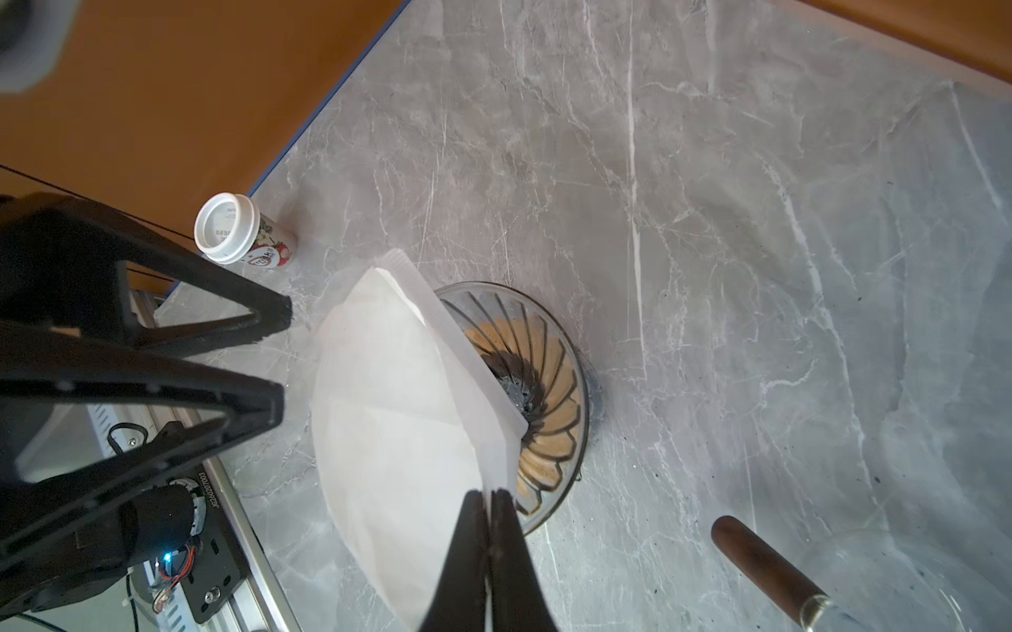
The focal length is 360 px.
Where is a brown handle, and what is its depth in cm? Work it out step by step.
Pixel: (785, 584)
Edges: (753, 583), (779, 554)
Apparent size = sqrt((779 - 753)^2 + (583 - 554)^2) = 39 px
Actual size ≈ 2.1 cm
Depth = focal length * actual size / apparent size = 360 * 2.1 / 39 = 19.4 cm
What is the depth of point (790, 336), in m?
0.27
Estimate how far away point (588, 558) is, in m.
0.28
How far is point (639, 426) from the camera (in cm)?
28.7
